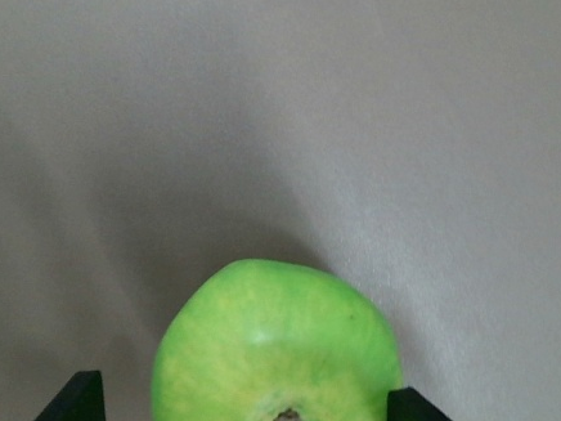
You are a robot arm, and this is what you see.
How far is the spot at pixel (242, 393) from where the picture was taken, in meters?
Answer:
0.132m.
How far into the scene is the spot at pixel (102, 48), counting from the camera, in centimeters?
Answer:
20.5cm.
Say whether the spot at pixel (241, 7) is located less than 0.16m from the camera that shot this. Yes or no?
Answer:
No.
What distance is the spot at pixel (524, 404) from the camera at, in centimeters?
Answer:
18.9cm.
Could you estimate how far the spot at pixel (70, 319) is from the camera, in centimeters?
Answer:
19.6cm.
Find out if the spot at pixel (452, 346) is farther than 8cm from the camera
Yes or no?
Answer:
Yes.
